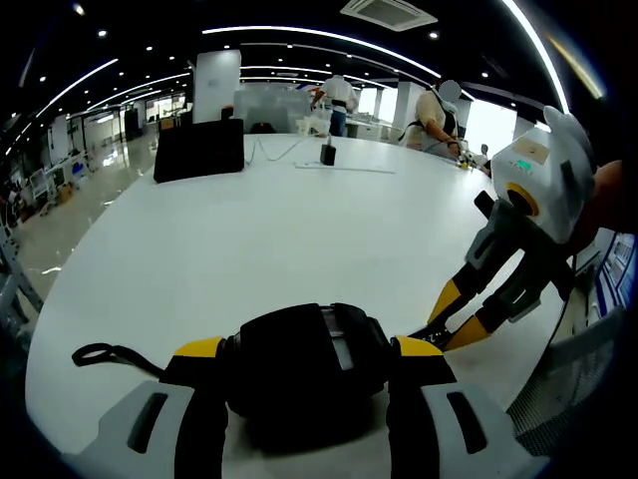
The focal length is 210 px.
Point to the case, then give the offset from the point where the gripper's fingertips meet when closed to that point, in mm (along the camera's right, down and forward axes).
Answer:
[300,364], offset (-9, -11, -43)

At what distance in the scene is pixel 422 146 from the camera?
1.323 meters

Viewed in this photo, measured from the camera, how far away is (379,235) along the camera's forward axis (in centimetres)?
30.1

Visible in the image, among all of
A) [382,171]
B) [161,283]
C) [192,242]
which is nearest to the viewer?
[161,283]

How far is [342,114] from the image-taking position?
96.94 inches

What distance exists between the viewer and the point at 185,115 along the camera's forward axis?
3.867 metres

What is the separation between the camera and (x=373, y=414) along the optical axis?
11.3 centimetres

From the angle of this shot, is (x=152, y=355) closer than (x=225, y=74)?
Yes

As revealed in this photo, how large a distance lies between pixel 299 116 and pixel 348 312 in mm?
1247

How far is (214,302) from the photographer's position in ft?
0.589

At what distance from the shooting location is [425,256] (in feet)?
0.886

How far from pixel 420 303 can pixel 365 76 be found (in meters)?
7.103

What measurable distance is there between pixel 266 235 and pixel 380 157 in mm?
668

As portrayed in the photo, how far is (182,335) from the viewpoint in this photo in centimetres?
14.5

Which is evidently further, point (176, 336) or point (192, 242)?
point (192, 242)

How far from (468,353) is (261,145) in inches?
32.86

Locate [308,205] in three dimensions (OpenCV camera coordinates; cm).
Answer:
(-1.0, -6.4, 35.1)

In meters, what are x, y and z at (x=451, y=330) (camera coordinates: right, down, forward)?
(0.142, 0.091, 0.173)
